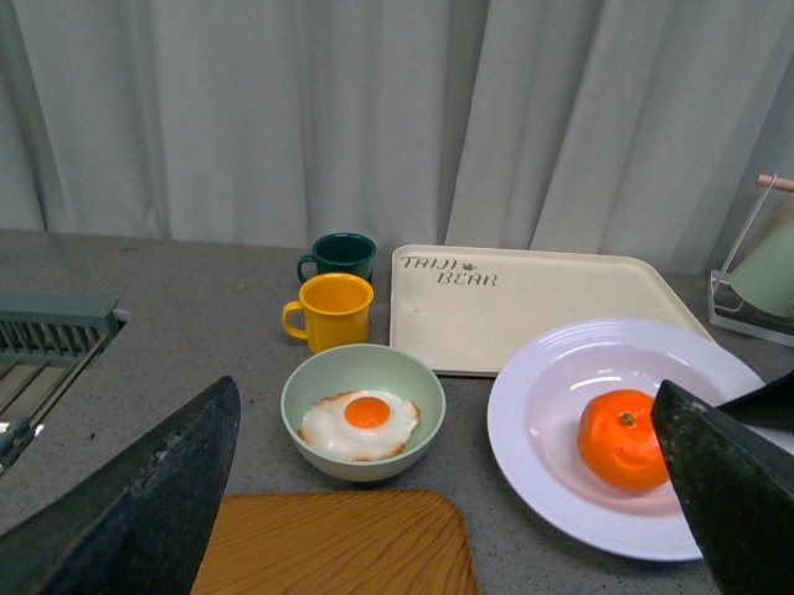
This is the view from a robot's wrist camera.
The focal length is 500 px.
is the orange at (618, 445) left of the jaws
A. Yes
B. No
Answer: B
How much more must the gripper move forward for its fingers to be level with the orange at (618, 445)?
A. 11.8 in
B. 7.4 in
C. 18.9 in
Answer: B
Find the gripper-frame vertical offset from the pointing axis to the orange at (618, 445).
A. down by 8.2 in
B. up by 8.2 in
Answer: A
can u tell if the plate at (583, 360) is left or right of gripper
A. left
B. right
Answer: B
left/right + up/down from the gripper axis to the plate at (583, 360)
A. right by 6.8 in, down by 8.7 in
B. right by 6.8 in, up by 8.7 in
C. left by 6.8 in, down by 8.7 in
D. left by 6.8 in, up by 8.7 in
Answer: A
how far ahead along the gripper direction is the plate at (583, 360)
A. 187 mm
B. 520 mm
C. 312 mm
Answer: C
